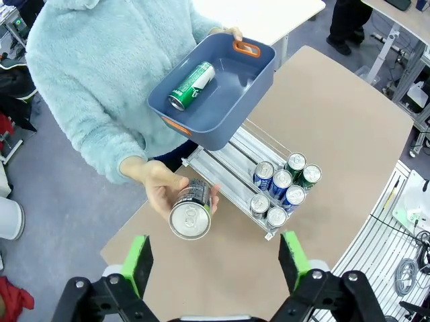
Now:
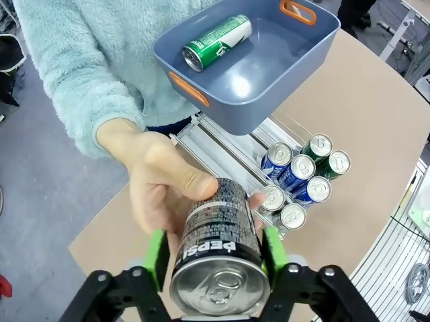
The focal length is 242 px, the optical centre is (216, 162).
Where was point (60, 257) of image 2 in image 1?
[82, 271]
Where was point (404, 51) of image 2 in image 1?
[398, 59]
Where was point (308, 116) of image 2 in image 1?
[292, 137]
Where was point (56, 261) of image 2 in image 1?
[79, 275]
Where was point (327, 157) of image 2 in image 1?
[302, 170]
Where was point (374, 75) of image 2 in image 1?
[353, 94]
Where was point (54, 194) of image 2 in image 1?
[76, 213]
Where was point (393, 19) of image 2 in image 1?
[386, 29]
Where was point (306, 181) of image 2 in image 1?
[286, 189]
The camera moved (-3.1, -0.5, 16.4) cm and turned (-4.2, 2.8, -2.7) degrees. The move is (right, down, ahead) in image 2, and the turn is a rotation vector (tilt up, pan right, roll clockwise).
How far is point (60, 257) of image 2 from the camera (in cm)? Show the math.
Same point in image 1: (82, 271)
Lens distortion: too large to triangulate
Depth by eye ~ 139.5 cm
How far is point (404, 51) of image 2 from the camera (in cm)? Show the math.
Same point in image 1: (398, 59)
Lens distortion: too large to triangulate
Depth by eye ~ 178.5 cm
